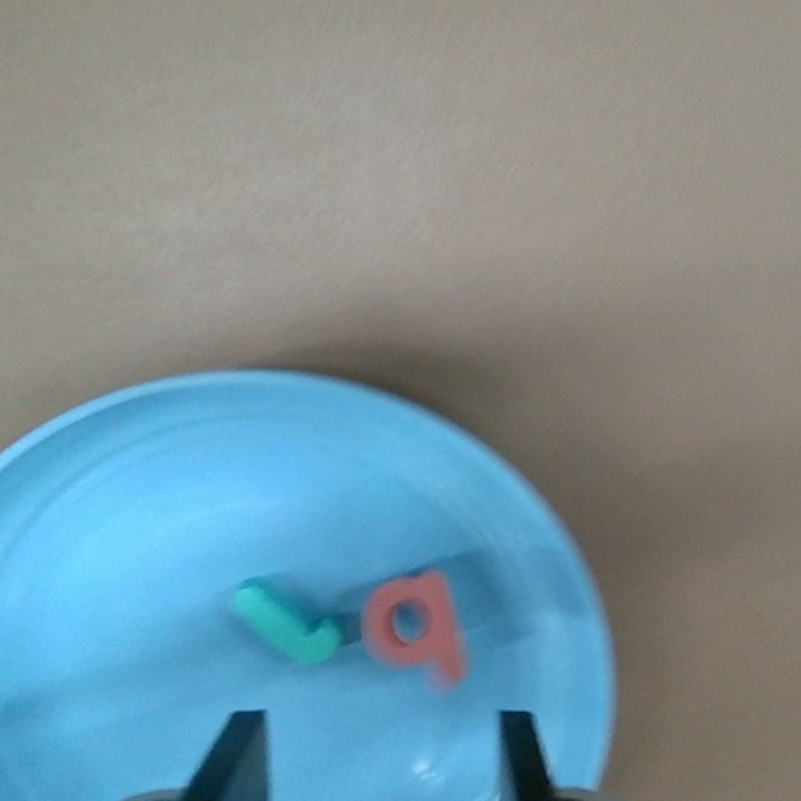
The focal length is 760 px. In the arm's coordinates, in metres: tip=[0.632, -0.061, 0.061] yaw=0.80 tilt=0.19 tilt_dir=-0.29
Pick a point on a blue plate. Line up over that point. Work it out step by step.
Blue plate: pixel (34, 574)
Where the gripper would land: (375, 630)
Offset right in the picture ~ -0.095 m
Offset up in the picture ~ 0.020 m
Picture right, in the arm's axes = (cos(yaw), sin(yaw)) = (cos(0.80), sin(0.80)) = (0.697, 0.717)
Picture up, in the arm's axes = (-sin(yaw), cos(yaw)) = (-0.717, 0.697)
Move = offset right * picture right + offset up * picture up = -0.095 * (0.697, 0.717) + 0.020 * (-0.717, 0.697) = (-0.081, -0.054) m
Target = tip + move = (0.632, -0.061) + (-0.081, -0.054) = (0.551, -0.115) m
Distance to move = sqrt((-0.081)**2 + (-0.054)**2) = 0.097 m
Lined up to begin with (within 0.02 m)? 0.097 >= 0.02, so no
